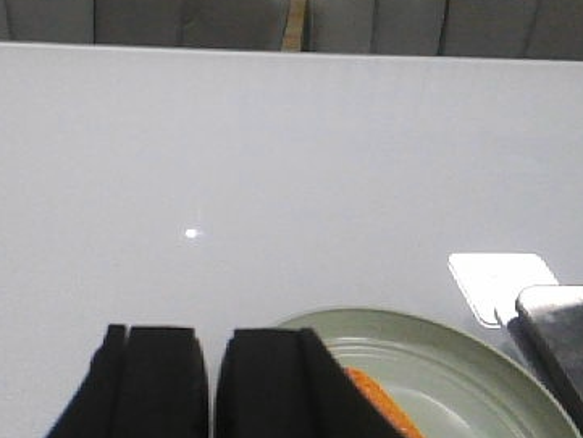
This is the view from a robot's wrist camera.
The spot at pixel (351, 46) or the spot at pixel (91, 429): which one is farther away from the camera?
spot at pixel (351, 46)

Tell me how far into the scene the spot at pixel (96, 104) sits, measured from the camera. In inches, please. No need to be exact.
29

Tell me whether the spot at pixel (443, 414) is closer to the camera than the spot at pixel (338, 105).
Yep

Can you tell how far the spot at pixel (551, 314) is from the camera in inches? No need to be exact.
20

